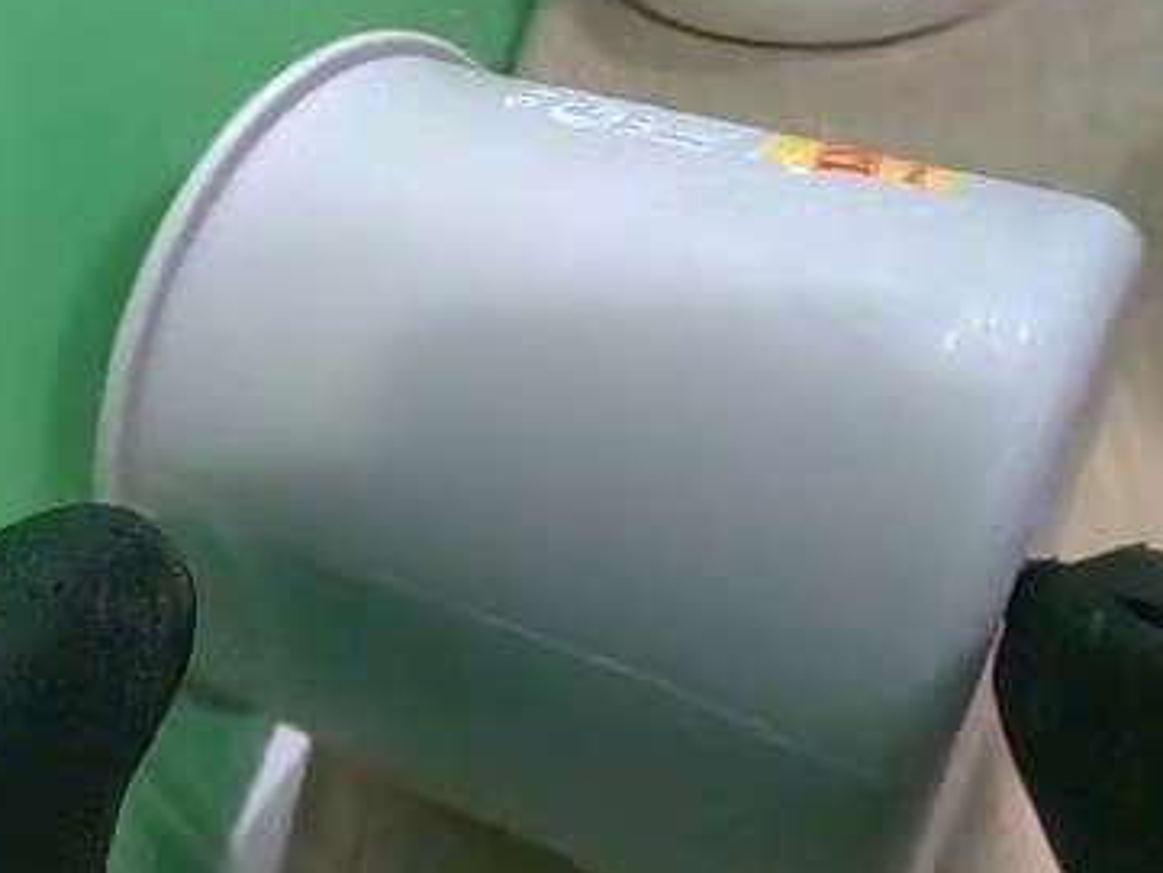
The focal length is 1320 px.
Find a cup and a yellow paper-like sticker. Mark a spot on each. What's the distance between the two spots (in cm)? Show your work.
Cup: at (594, 449), depth ≈ 10.9 cm
Yellow paper-like sticker: at (797, 153), depth ≈ 11.9 cm
Difference in the image plane ≈ 3.3 cm
Depth difference = 11.9 − 10.9 = 1.0 cm
Distance = √(difference in the image plane² + depth difference²) = √(3.3² + 1.0²) = 3.4 cm
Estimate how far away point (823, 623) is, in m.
0.102
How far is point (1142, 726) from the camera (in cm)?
8.1
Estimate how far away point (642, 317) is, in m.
0.110
